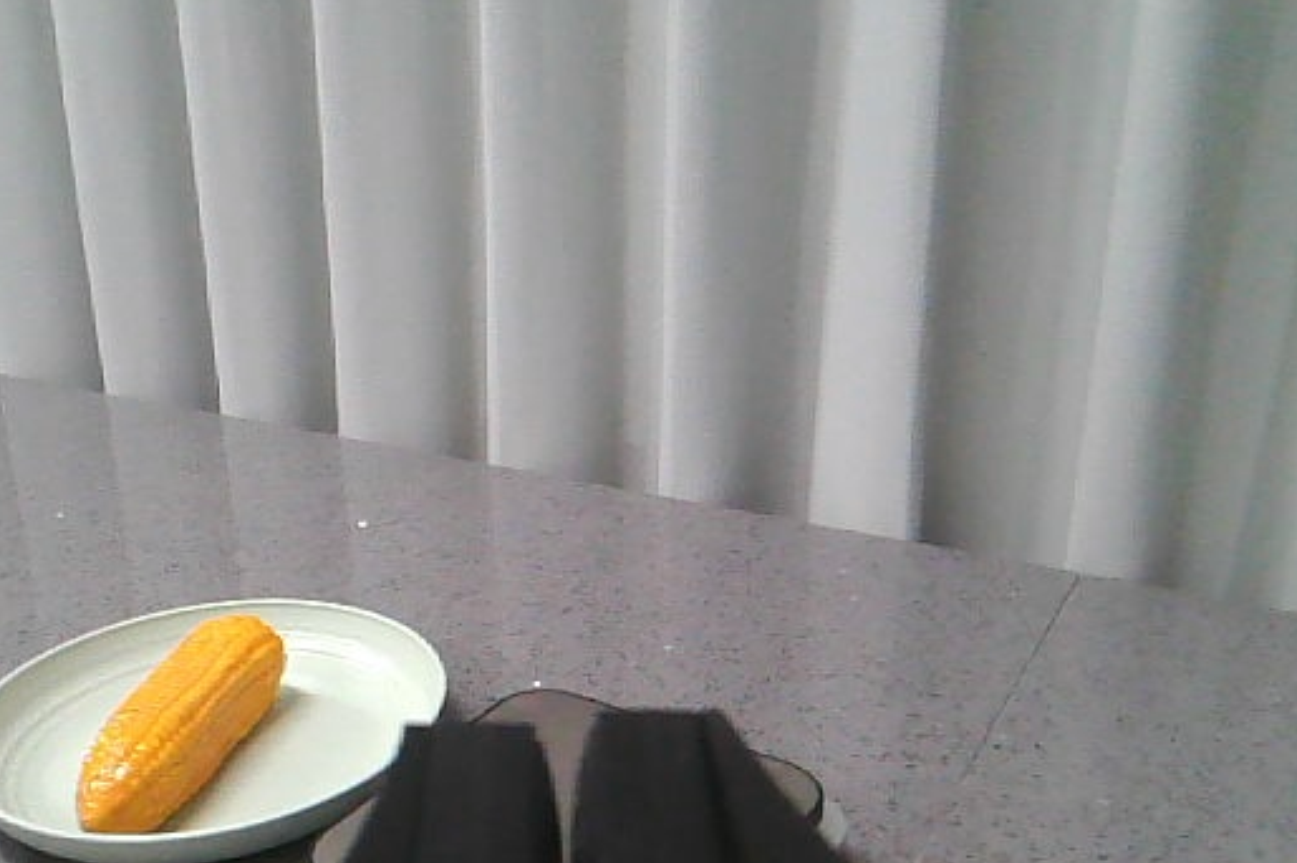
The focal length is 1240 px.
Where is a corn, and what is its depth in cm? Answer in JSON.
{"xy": [170, 738], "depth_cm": 47.9}
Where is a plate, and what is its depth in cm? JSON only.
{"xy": [367, 677], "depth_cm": 57.4}
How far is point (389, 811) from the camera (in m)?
0.093
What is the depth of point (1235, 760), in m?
0.513
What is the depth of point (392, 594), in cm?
68.9
